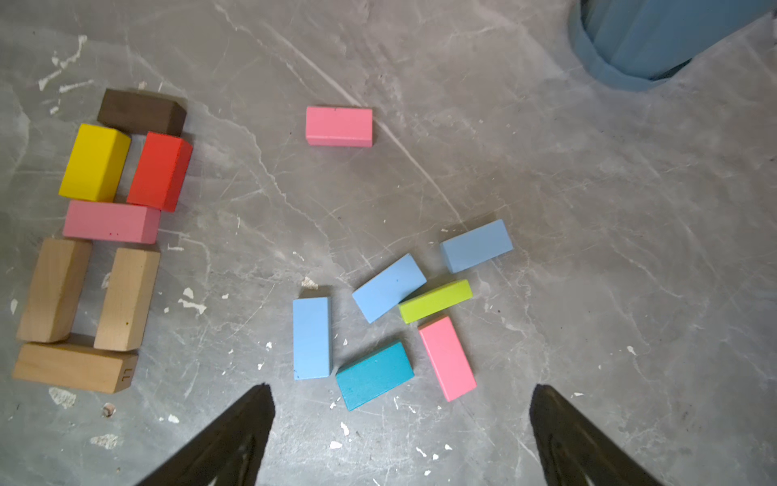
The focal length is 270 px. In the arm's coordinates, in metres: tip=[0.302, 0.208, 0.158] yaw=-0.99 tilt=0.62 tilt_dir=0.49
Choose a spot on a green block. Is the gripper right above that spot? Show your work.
Green block: pixel (446, 296)
Going straight down, the gripper lands at: (386, 333)
Error right in the image ≈ 0.047 m
Error up in the image ≈ 0.032 m
Image right, in the arm's axes = (cos(yaw), sin(yaw)) = (cos(-0.99), sin(-0.99)) = (0.549, -0.836)
Image up, in the arm's axes = (-sin(yaw), cos(yaw)) = (0.836, 0.549)
Move = error right × image right + error up × image up = 0.047 × (0.549, -0.836) + 0.032 × (0.836, 0.549) = (0.053, -0.022) m
Target = tip + move = (0.302, 0.208) + (0.053, -0.022) = (0.355, 0.186) m
Distance to move = √(0.053² + (-0.022)²) = 0.057 m
Lined up (within 0.02 m)? 0.057 ≥ 0.02, so no
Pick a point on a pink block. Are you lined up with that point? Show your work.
Pink block: pixel (336, 127)
Going straight down, the gripper lands at: (386, 333)
Error right in the image ≈ -0.050 m
Error up in the image ≈ 0.174 m
Image right, in the arm's axes = (cos(yaw), sin(yaw)) = (cos(-0.99), sin(-0.99)) = (0.549, -0.836)
Image up, in the arm's axes = (-sin(yaw), cos(yaw)) = (0.836, 0.549)
Move = error right × image right + error up × image up = -0.050 × (0.549, -0.836) + 0.174 × (0.836, 0.549) = (0.118, 0.137) m
Target = tip + move = (0.302, 0.208) + (0.118, 0.137) = (0.420, 0.345) m
Distance to move = √(0.118² + 0.137²) = 0.181 m
Lined up (within 0.02 m)? 0.181 ≥ 0.02, so no
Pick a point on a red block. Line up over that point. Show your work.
Red block: pixel (155, 189)
Going straight down, the gripper lands at: (386, 333)
Error right in the image ≈ -0.198 m
Error up in the image ≈ 0.112 m
Image right, in the arm's axes = (cos(yaw), sin(yaw)) = (cos(-0.99), sin(-0.99)) = (0.549, -0.836)
Image up, in the arm's axes = (-sin(yaw), cos(yaw)) = (0.836, 0.549)
Move = error right × image right + error up × image up = -0.198 × (0.549, -0.836) + 0.112 × (0.836, 0.549) = (-0.015, 0.227) m
Target = tip + move = (0.302, 0.208) + (-0.015, 0.227) = (0.287, 0.435) m
Distance to move = √((-0.015)² + 0.227²) = 0.227 m
Lined up already (within 0.02 m)? 0.227 ≥ 0.02, so no
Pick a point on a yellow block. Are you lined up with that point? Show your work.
Yellow block: pixel (98, 156)
Going straight down, the gripper lands at: (386, 333)
Error right in the image ≈ -0.247 m
Error up in the image ≈ 0.138 m
Image right, in the arm's axes = (cos(yaw), sin(yaw)) = (cos(-0.99), sin(-0.99)) = (0.549, -0.836)
Image up, in the arm's axes = (-sin(yaw), cos(yaw)) = (0.836, 0.549)
Move = error right × image right + error up × image up = -0.247 × (0.549, -0.836) + 0.138 × (0.836, 0.549) = (-0.020, 0.282) m
Target = tip + move = (0.302, 0.208) + (-0.020, 0.282) = (0.282, 0.490) m
Distance to move = √((-0.020)² + 0.282²) = 0.283 m
Lined up (within 0.02 m)? 0.283 ≥ 0.02, so no
